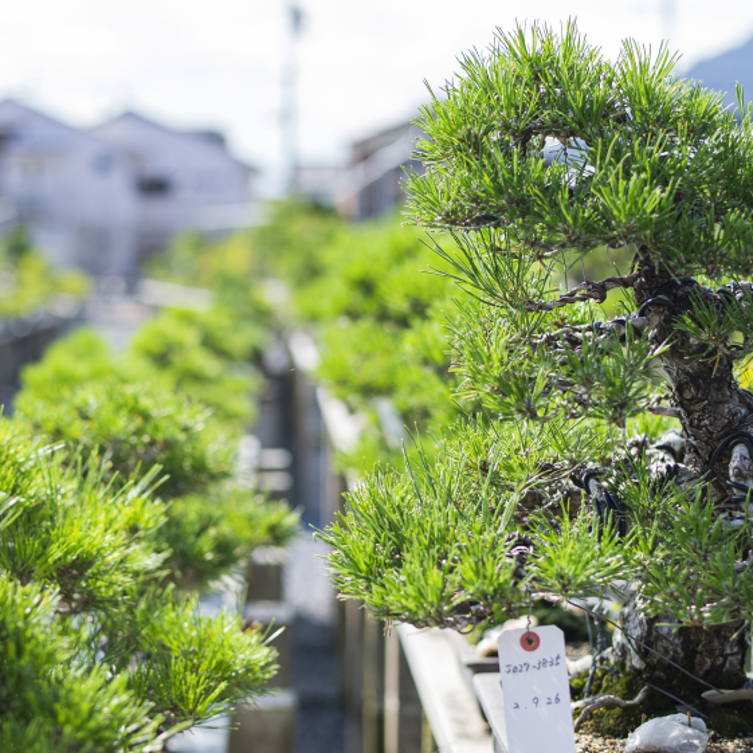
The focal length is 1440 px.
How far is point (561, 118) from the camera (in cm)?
110.8
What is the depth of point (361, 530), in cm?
113.1
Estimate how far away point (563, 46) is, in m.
1.109
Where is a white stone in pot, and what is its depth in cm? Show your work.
Position in the image: (669, 741)
Edge pixels: (626, 744), (708, 737)
Span in pixels = sqrt((708 - 626)**2 + (744 - 737)**2) = 82 px
True span ~ 6.5 cm
Depth = focal length * true span / span in pixels = 1440 * 6.5 / 82 = 114.1 cm
